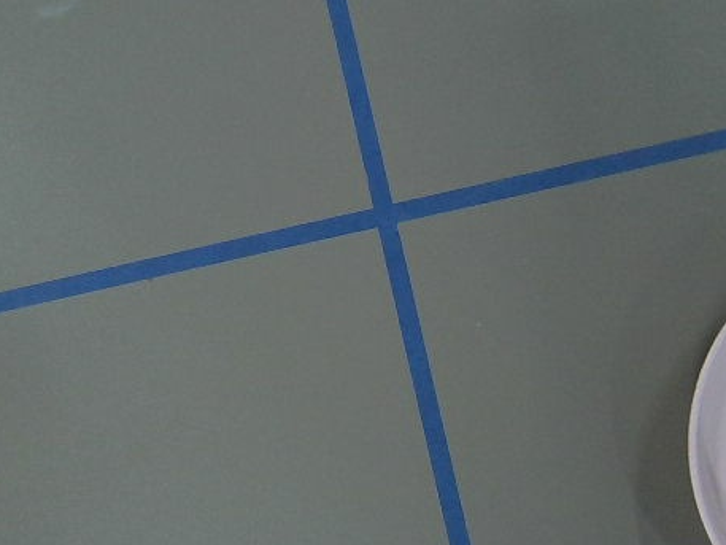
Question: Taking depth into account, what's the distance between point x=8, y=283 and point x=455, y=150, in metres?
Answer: 0.241 metres

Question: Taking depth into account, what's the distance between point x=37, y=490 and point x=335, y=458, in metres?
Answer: 0.154 metres

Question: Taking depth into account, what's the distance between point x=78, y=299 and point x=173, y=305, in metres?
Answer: 0.050 metres

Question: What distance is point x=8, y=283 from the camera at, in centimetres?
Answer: 38.5 centimetres

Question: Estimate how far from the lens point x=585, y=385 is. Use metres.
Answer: 0.368 metres

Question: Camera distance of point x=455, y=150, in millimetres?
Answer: 382 millimetres

